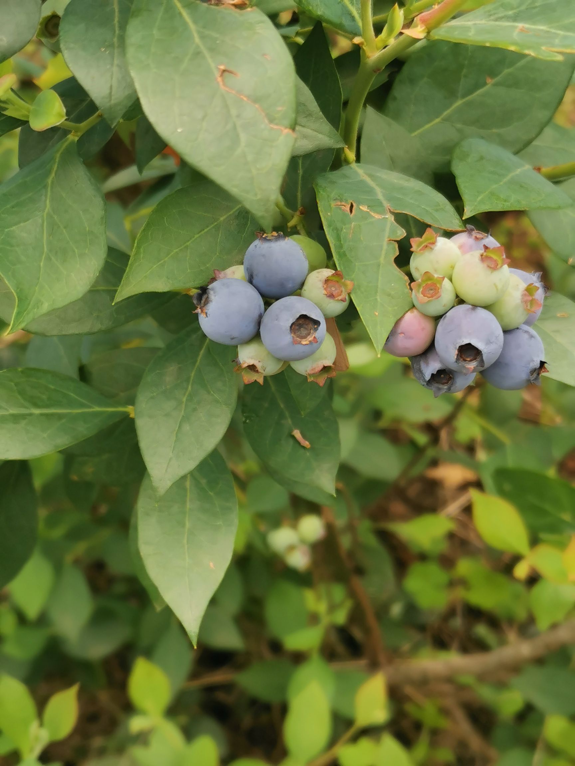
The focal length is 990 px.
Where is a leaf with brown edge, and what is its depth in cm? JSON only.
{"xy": [376, 236], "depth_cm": 21.9}
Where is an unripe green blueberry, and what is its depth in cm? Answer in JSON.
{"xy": [481, 276], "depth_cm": 21.2}
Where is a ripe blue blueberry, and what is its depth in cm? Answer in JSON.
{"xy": [229, 311], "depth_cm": 21.3}
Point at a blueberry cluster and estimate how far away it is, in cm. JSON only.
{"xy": [469, 315], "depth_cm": 21.2}
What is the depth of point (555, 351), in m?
0.236
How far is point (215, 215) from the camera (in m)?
0.237
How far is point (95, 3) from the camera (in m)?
0.225
